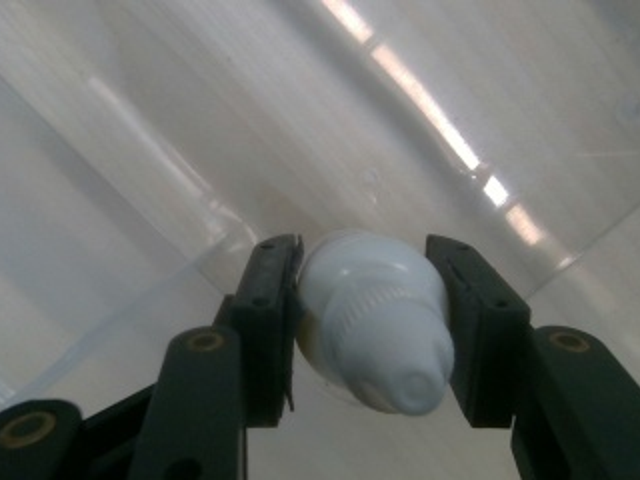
The white capped tube at [375, 325] or the surface at [541, 273], farther from camera? Format: JSON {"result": "surface at [541, 273]"}
Where along the depth axis is the surface at [323, 125], counting from the camera? (Unit: centimetres) No need to be exact. Format: JSON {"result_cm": 15}
Is the surface at [13, 359] further away from the camera than the surface at [611, 51]? Format: JSON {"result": true}
Farther one, the surface at [223, 133] or the surface at [491, 317]? Format: JSON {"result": "surface at [223, 133]"}
